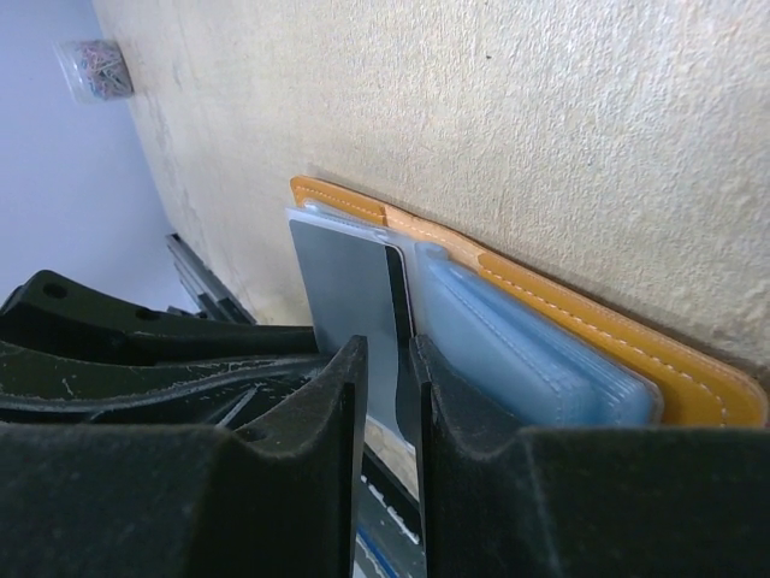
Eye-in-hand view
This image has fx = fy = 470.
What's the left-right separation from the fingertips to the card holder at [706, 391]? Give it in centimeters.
5 cm to the right.
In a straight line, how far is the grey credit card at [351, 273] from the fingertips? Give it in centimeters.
About 3 cm.
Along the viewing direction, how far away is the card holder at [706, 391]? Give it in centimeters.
About 7 cm.
